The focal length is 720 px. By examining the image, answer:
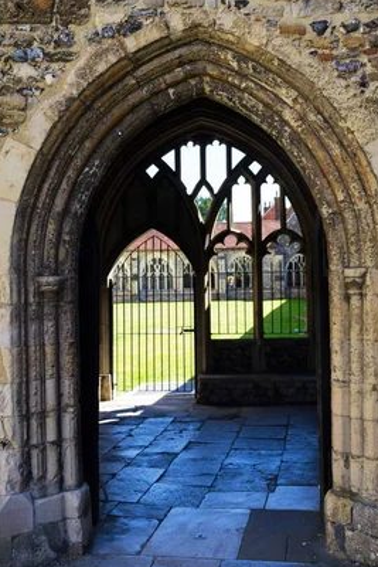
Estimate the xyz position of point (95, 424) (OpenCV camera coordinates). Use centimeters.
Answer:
(-63, 96, 499)

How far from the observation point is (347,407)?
4.25 m

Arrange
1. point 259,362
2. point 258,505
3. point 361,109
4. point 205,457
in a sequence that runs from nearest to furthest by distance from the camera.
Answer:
point 361,109, point 258,505, point 205,457, point 259,362

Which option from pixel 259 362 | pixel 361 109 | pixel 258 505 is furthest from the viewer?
pixel 259 362

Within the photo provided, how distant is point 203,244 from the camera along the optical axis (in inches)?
381

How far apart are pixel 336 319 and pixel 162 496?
7.15 feet

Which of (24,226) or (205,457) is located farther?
(205,457)

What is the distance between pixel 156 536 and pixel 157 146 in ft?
15.8

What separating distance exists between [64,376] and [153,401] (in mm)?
5510

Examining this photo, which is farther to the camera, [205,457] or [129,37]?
[205,457]

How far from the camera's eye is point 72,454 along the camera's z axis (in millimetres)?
4391

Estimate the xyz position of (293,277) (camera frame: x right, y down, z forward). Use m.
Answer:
(1.50, -0.09, 10.34)

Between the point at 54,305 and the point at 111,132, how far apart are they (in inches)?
42.9

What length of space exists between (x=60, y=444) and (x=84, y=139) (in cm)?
181

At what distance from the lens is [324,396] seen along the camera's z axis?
4.66m

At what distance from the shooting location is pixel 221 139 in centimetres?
901

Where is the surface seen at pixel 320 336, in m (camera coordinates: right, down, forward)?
(0.85, 0.34, 4.68)

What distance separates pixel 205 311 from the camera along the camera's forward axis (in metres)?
9.60

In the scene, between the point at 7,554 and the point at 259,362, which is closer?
the point at 7,554

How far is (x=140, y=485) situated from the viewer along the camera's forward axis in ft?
19.2

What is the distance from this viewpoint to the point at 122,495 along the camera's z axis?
18.3 ft

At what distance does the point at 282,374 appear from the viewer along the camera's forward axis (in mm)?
9399

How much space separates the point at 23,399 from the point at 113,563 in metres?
1.09
